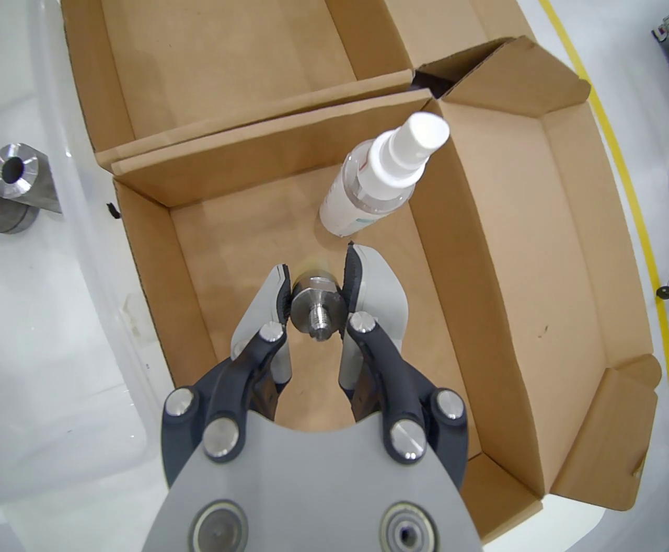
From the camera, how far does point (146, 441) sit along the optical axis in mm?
199

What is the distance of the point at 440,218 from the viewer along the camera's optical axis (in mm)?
201

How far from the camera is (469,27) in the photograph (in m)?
0.249

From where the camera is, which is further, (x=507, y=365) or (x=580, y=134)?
(x=580, y=134)

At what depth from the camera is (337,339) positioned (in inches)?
8.64

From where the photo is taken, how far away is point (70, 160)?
11.1 cm

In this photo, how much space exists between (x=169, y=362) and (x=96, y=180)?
0.351 feet

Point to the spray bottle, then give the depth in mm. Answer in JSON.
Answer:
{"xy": [377, 177], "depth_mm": 109}

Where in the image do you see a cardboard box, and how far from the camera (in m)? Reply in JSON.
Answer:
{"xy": [523, 272], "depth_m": 0.187}

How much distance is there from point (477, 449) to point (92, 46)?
48.0 cm

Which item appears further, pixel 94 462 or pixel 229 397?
pixel 94 462

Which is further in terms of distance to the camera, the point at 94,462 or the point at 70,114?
the point at 94,462

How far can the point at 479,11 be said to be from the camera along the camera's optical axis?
27.1 centimetres

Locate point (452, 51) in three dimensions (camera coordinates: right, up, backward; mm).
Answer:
(107, 182, -199)

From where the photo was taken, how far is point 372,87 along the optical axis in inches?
6.28

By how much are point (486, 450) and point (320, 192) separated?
29.4cm

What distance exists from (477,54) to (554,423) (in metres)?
0.280

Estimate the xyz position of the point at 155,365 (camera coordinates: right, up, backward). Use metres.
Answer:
(-0.086, -0.051, -0.124)

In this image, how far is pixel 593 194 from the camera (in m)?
0.261
